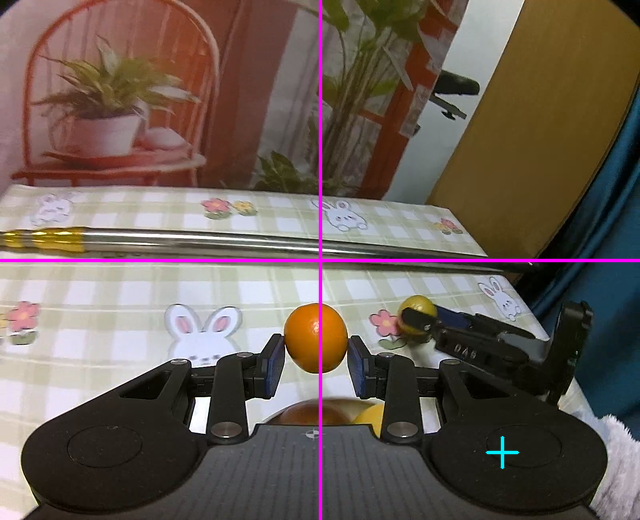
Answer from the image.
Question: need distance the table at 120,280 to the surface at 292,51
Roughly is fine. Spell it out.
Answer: Forty-nine centimetres.

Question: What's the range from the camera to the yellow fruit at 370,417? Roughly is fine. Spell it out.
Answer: Nineteen centimetres.

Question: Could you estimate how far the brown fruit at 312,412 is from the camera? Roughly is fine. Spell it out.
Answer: Eighteen centimetres.

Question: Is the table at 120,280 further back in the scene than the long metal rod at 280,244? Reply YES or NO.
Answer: NO.

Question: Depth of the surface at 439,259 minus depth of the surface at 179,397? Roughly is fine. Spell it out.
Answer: Thirty-five centimetres.

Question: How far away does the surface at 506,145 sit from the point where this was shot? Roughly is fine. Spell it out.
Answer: Forty-nine centimetres.

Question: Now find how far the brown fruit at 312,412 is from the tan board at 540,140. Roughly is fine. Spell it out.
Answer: Sixty-five centimetres.

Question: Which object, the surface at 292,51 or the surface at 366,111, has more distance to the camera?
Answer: The surface at 366,111.

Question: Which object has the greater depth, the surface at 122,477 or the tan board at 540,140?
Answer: The tan board at 540,140.

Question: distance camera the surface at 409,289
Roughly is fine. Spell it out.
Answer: Thirty-nine centimetres.

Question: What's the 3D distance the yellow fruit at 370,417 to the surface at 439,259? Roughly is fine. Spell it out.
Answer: Thirty centimetres.

